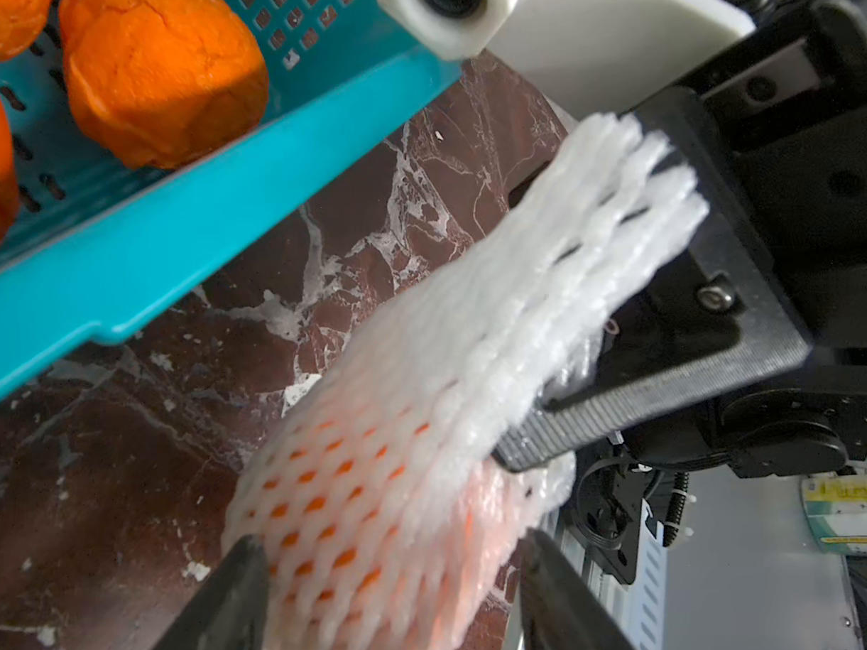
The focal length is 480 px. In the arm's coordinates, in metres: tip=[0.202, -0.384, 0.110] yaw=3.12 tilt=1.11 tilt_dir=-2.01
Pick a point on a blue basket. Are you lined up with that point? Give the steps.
Blue basket: at (82, 296)
Spot straight below the gripper: (393, 556)
Offset right in the image ≈ -0.064 m
Offset up in the image ≈ 0.032 m
Image right, in the arm's axes = (cos(yaw), sin(yaw)) = (cos(3.12), sin(3.12)) = (-1.000, 0.022)
Image up, in the arm's axes = (-sin(yaw), cos(yaw)) = (-0.022, -1.000)
Move = offset right * image right + offset up * image up = -0.064 * (-1.000, 0.022) + 0.032 * (-0.022, -1.000) = (0.063, -0.033) m
New position = tip + move = (0.202, -0.384) + (0.063, -0.033) = (0.265, -0.417) m
Length of the move = sqrt(0.063^2 + (-0.033)^2) = 0.071 m
Lined up (within 0.02 m)? 0.071 >= 0.02, so no
